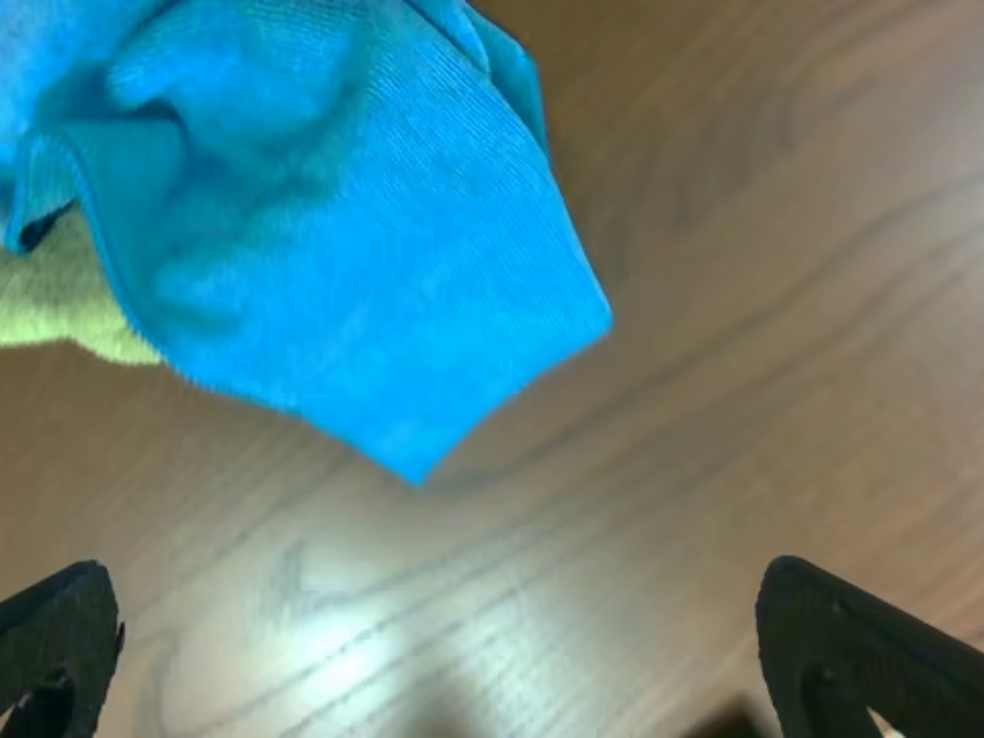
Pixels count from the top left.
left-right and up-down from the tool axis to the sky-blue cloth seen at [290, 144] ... Left: 4.4 centimeters; up: 4.8 centimeters.
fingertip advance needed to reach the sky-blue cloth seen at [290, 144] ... 14.5 centimeters.
